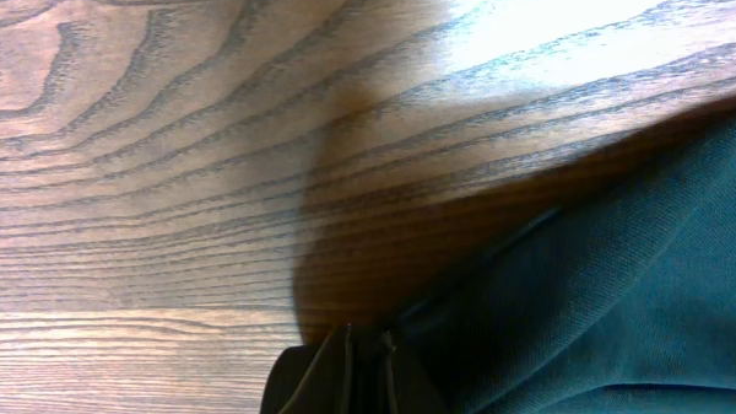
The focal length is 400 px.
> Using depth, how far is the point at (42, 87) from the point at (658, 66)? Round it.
Best guess: 19 centimeters.
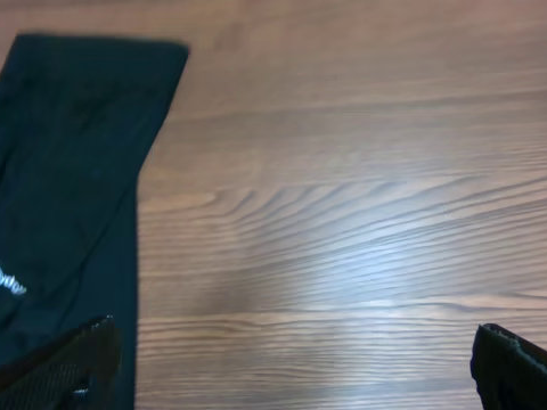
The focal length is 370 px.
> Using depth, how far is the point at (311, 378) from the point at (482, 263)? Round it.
Best guess: 20 centimeters.
